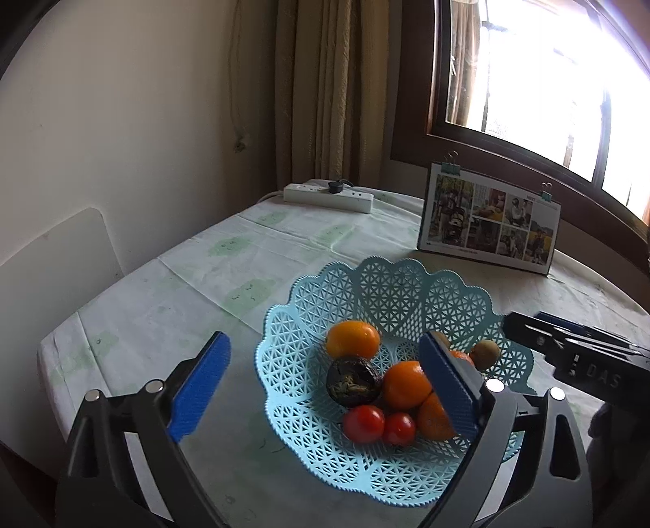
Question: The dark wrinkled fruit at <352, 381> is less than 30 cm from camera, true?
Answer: yes

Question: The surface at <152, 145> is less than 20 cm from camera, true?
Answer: no

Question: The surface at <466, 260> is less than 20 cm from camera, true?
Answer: no

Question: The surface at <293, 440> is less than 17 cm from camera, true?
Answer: yes

